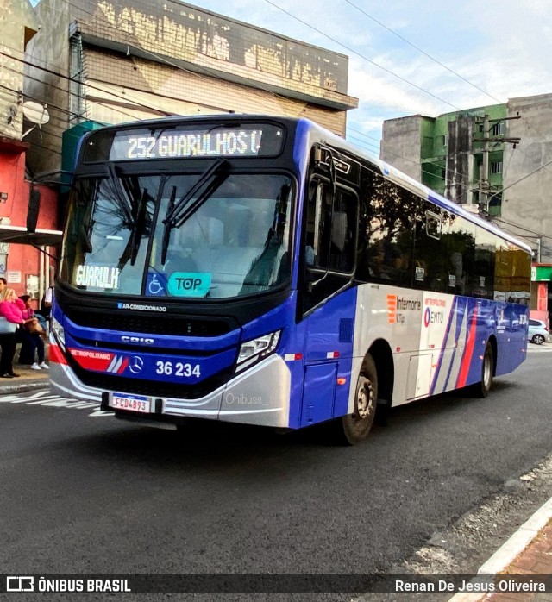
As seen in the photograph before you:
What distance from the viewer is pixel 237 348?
5453 mm

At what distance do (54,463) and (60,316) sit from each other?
1406mm

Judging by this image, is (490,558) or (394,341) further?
(394,341)

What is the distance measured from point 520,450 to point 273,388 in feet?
12.6

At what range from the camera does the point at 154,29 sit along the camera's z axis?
22375 millimetres

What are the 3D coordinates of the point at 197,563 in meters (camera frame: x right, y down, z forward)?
(-0.49, 1.64, 4.04)

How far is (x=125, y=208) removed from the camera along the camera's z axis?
605 cm

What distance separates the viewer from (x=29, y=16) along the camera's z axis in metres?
19.8

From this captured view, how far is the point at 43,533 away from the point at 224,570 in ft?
4.35

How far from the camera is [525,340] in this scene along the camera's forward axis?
48.4 feet

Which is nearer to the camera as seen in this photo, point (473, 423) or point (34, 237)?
point (473, 423)

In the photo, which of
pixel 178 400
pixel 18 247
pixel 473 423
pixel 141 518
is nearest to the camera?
pixel 141 518

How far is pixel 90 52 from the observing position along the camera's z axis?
833 inches

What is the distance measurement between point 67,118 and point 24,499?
19.1 metres

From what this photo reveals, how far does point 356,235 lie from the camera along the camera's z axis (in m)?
6.73

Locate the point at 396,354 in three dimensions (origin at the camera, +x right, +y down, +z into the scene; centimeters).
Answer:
(146, 64, 782)

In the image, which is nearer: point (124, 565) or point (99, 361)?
point (124, 565)

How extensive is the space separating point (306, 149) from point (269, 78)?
21067 mm

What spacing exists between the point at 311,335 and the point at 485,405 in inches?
254

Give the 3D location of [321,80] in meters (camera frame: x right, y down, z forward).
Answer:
(1.91, -9.31, 27.25)

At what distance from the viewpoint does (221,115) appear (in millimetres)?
6121

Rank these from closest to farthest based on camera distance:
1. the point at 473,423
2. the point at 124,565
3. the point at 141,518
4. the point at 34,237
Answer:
the point at 124,565 → the point at 141,518 → the point at 473,423 → the point at 34,237

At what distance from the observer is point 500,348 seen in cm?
1276
